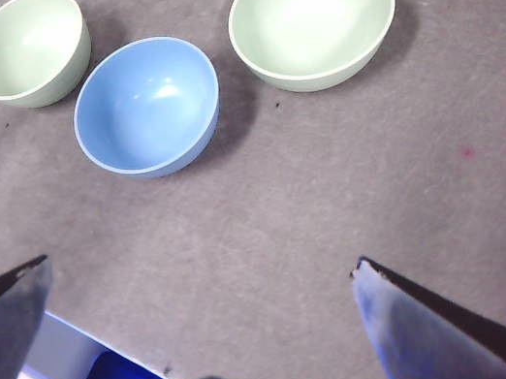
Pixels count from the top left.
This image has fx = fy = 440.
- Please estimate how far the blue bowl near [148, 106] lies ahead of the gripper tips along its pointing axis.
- about 32.4 centimeters
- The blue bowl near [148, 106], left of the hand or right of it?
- left
